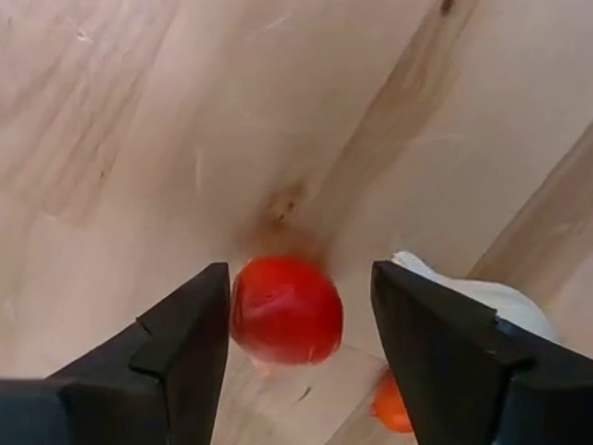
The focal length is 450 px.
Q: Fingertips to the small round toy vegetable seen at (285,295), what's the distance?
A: 9 mm from the fingertips.
